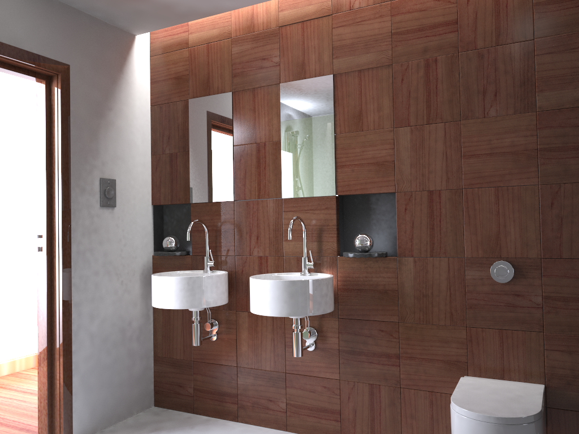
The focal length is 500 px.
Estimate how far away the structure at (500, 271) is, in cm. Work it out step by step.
Edges: (490, 271), (514, 271)
Physical span: about 10.6 cm
Apparent span = 514 - 490 = 24 px
Distance = focal length * physical span / apparent span = 500 * 10.6 / 24 = 220.8 cm
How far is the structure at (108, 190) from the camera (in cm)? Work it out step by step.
Edges: (107, 178), (107, 206)
Physical span: about 16.3 cm
Apparent span = 206 - 178 = 28 px
Distance = focal length * physical span / apparent span = 500 * 16.3 / 28 = 291.1 cm
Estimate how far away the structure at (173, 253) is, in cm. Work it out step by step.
Edges: (153, 253), (190, 253)
Physical span: about 22.9 cm
Apparent span = 190 - 153 = 37 px
Distance = focal length * physical span / apparent span = 500 * 22.9 / 37 = 309.5 cm
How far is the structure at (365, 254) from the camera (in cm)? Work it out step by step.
Edges: (342, 254), (387, 254)
Physical span: about 22.6 cm
Apparent span = 387 - 342 = 45 px
Distance = focal length * physical span / apparent span = 500 * 22.6 / 45 = 251.1 cm
